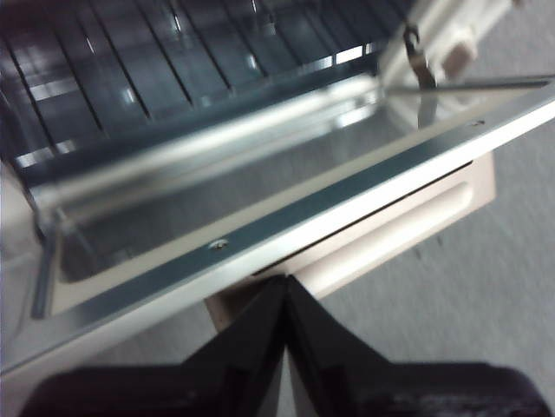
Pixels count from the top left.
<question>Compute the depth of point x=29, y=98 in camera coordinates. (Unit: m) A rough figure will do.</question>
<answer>The camera is 0.23 m from point x=29, y=98.</answer>
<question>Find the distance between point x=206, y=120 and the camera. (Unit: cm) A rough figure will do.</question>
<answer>About 25 cm.</answer>
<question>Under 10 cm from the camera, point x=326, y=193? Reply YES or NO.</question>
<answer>NO</answer>
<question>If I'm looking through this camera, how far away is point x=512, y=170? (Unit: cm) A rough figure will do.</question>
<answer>Close to 36 cm.</answer>
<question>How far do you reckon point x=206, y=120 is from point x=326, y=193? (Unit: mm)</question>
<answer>Around 151 mm, point to point.</answer>
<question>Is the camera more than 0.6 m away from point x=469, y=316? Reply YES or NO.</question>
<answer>NO</answer>
